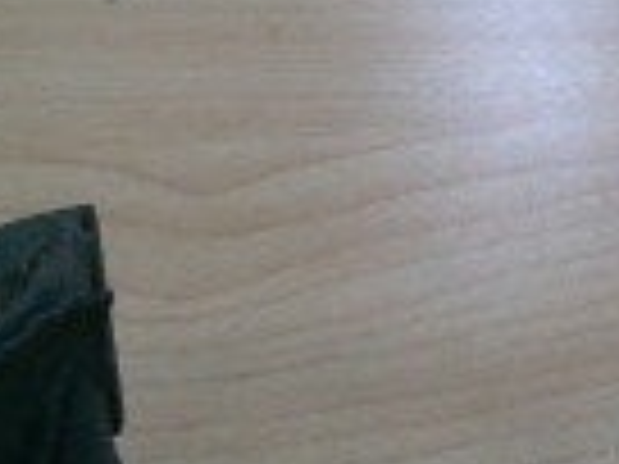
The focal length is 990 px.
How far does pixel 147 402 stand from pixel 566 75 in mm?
112

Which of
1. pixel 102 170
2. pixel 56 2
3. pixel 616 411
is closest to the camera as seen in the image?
pixel 616 411

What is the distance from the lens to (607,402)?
0.14 m

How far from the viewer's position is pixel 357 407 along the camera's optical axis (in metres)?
0.15

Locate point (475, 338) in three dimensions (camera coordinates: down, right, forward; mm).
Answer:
(17, 26, 154)

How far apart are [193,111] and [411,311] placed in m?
0.07

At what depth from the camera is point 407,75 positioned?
0.676ft

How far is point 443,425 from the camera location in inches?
5.62

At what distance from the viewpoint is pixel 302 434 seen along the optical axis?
0.14 meters

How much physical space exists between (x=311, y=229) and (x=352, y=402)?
37 mm

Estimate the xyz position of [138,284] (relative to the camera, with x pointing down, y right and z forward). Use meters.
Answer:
(0.008, -0.026, 0.166)

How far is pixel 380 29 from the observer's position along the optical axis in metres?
0.22

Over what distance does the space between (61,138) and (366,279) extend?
66 millimetres

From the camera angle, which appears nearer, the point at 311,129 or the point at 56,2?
the point at 311,129

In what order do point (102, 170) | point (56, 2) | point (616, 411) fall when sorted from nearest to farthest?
point (616, 411)
point (102, 170)
point (56, 2)

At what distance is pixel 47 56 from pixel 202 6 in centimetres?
3.5

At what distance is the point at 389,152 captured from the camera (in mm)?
187

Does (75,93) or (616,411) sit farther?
(75,93)

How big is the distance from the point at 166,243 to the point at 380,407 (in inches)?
1.93

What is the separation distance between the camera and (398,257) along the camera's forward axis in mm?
167

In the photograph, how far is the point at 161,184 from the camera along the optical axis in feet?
0.60

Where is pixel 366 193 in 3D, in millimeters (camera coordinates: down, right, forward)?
(-7, 11, 180)

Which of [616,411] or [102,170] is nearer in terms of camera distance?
[616,411]
